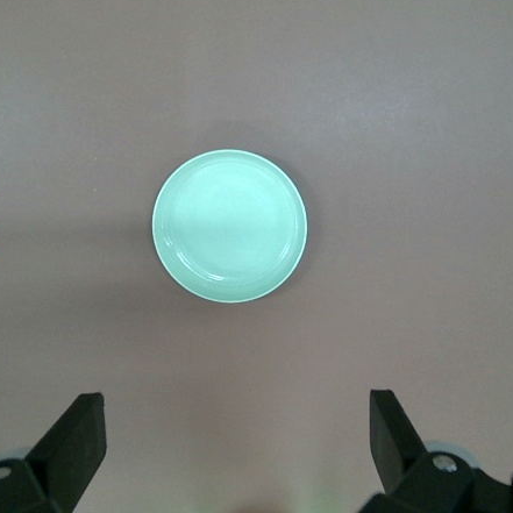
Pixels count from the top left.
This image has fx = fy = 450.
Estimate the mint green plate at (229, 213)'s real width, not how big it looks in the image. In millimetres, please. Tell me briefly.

The estimated width of the mint green plate at (229, 213) is 198 mm.

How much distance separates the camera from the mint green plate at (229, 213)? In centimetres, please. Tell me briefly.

The mint green plate at (229, 213) appears at a camera distance of 59.4 cm.

